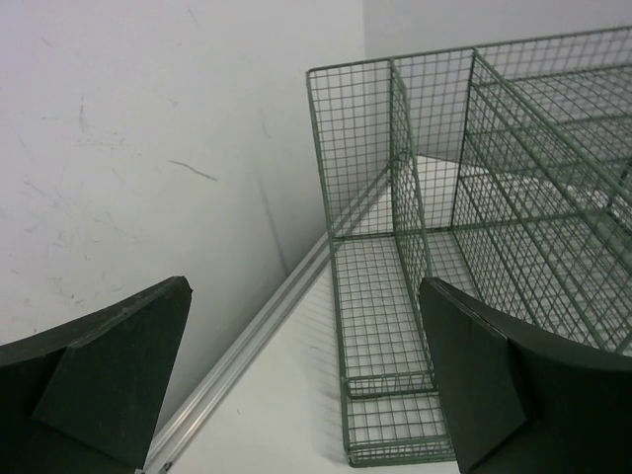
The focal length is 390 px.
Question: Compare the depth of the point at <156, 118> and the point at <184, 314>. Which is farther?
Answer: point at <156, 118>

Question: Compare the depth of the point at <138, 338> and the point at <457, 153>. Which is farther?
Answer: point at <457, 153>

Question: Compare the depth of the point at <375, 76> and the point at <227, 114>. Which is farther?
Answer: point at <375, 76>

